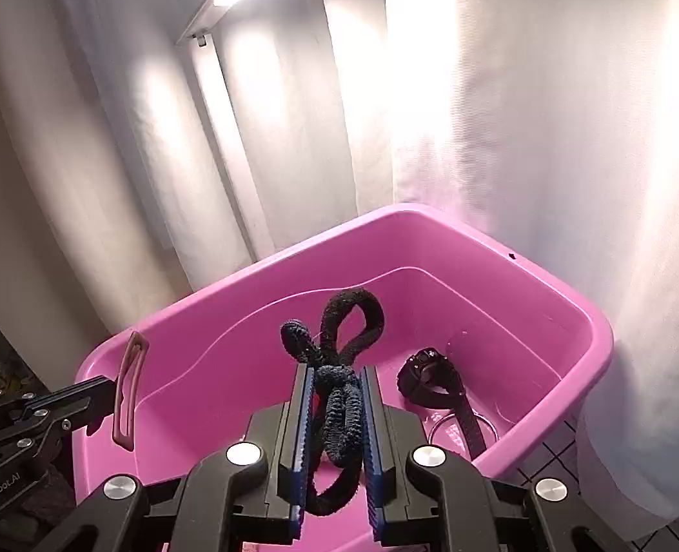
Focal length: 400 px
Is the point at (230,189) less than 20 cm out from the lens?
No.
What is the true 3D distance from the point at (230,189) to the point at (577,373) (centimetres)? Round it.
I get 46 cm.
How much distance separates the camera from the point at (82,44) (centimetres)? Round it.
Approximately 36 cm.
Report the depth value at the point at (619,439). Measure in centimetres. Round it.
The point at (619,439) sits about 22 cm away.
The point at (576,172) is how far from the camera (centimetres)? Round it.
27 cm or so.
